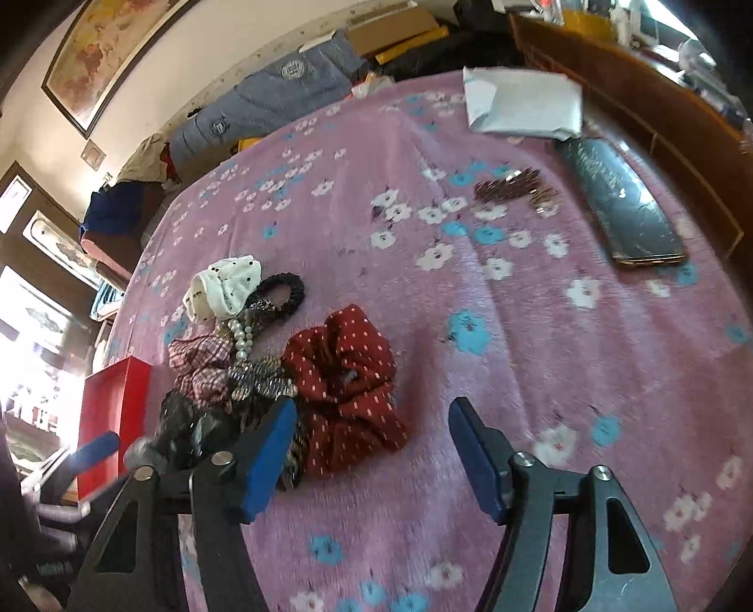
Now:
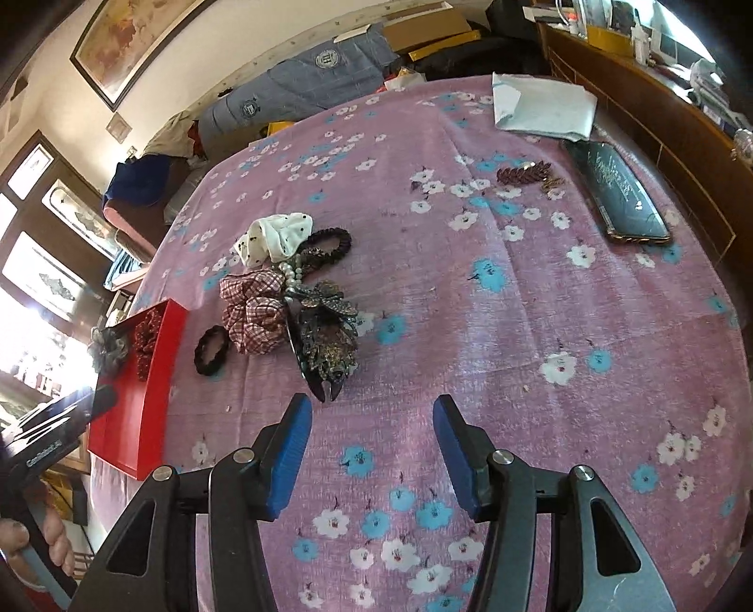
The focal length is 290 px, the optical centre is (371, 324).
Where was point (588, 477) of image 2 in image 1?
on the gripper
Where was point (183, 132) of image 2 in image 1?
[155, 156]
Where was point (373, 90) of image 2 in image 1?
[340, 99]
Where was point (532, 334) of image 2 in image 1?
[524, 406]
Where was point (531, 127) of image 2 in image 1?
[511, 126]
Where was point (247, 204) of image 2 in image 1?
[204, 240]
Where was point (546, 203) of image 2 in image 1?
[537, 222]
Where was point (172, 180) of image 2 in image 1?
[146, 206]
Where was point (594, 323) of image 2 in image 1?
[599, 382]
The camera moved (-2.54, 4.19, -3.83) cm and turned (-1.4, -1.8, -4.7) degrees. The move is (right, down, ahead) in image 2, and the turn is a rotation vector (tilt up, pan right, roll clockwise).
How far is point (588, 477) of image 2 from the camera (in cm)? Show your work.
In image 1: it moves with the camera, so can't triangulate
Estimated depth ≈ 5.7 cm
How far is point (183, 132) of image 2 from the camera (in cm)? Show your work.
In image 1: (155, 156)
Lens distortion: too large to triangulate
Estimated depth ≈ 135.6 cm
